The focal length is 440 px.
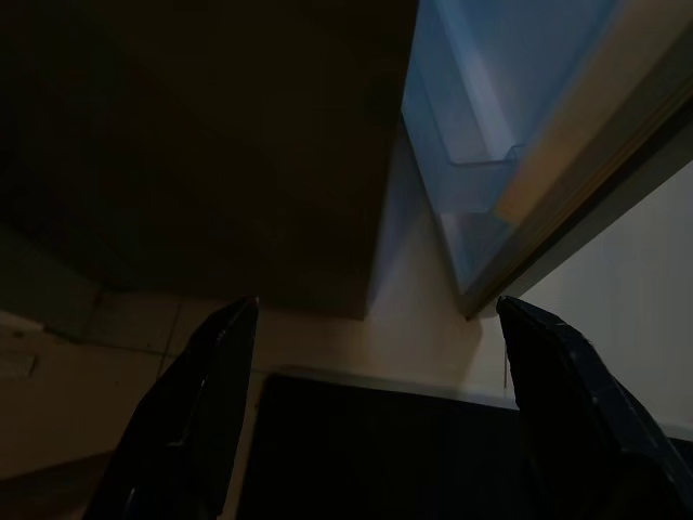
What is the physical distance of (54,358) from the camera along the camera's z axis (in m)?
0.759

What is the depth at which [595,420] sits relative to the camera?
0.069 meters

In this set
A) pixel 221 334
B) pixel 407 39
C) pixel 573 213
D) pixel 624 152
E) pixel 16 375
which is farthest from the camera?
pixel 16 375

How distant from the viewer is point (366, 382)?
2.449 feet

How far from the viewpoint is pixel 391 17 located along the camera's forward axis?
0.646 feet

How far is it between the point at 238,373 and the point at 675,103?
266 millimetres

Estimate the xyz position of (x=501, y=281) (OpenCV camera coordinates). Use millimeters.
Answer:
(195, 32, 551)

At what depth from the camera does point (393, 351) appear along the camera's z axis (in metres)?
0.769

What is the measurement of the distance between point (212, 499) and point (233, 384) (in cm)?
2.2

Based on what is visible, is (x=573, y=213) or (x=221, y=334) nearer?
(x=221, y=334)

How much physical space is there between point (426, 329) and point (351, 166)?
1.751 ft

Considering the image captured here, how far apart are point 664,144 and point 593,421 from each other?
0.826ft

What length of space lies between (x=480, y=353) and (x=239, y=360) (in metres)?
0.736

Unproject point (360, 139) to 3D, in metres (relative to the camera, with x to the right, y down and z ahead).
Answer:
(0.007, -0.075, 0.278)

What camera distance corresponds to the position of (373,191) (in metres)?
0.336

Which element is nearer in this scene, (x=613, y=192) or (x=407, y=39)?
(x=407, y=39)

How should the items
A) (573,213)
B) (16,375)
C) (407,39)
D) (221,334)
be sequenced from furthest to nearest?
(16,375) → (573,213) → (407,39) → (221,334)

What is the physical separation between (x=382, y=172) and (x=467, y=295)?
445mm

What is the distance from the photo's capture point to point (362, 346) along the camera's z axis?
772 millimetres

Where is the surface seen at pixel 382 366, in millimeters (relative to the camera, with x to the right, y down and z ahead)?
(59, 193, 758)

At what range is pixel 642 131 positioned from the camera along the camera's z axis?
0.846 feet

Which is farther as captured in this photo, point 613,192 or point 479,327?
point 479,327

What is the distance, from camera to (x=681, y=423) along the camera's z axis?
2.391 ft
